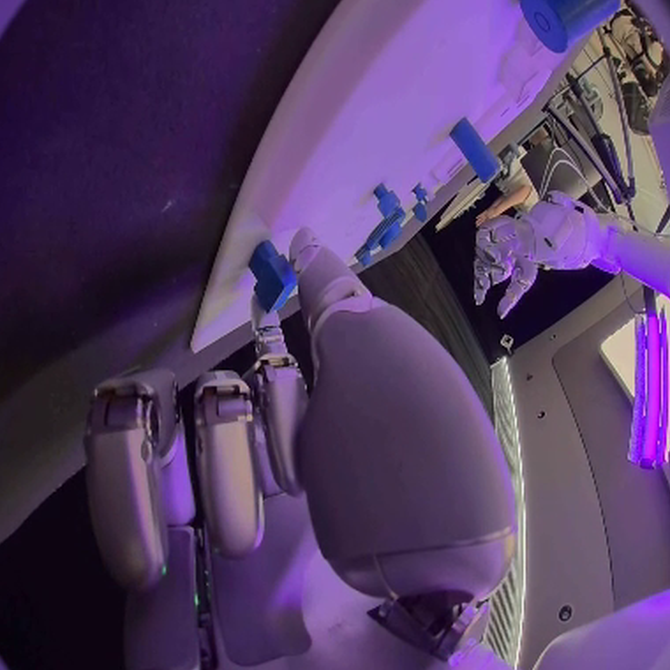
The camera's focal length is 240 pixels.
the point at <378, 97> camera range: 6 cm
Distance (the point at <240, 196>, the point at <517, 358>): 309 cm
range delta the point at <517, 358> minus the point at <138, 311>: 220 cm
nearer the camera, the point at <290, 207> or the point at <187, 293>: The point at <290, 207>
